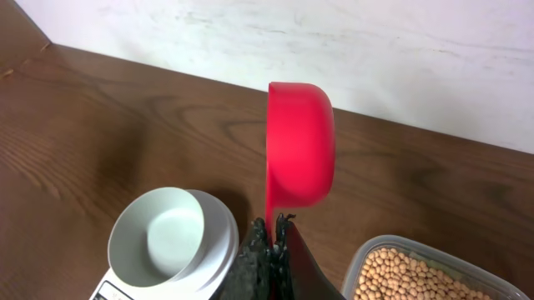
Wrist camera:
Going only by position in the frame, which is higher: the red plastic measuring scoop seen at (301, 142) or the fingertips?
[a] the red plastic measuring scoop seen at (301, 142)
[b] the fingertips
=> [a]
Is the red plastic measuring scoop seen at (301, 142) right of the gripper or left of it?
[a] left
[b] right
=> [b]
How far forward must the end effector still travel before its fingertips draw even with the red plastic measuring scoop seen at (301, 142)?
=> 16 millimeters.
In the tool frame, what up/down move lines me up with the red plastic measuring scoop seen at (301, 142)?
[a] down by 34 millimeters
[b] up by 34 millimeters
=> [b]
